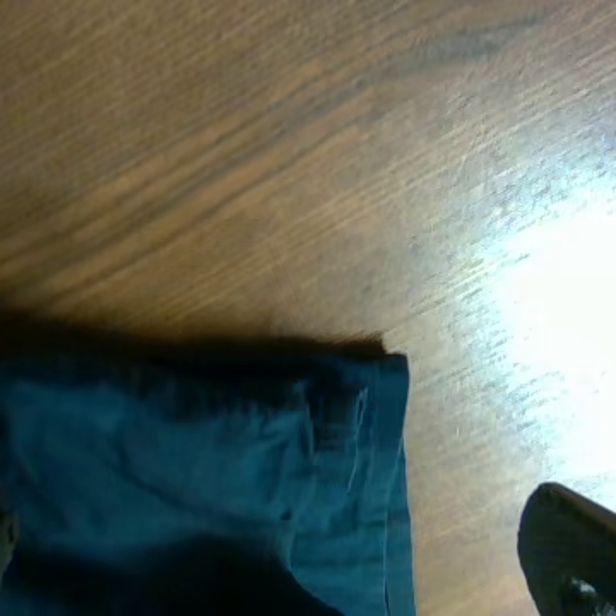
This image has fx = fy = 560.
> Would the navy garment located at (101, 479) have to move rightward in the picture to reach its centre?
yes
> Suppose the image is cut down the middle and the two halves trade places. Would the part of the navy garment located at (101, 479) then sit in the right-hand half?
yes
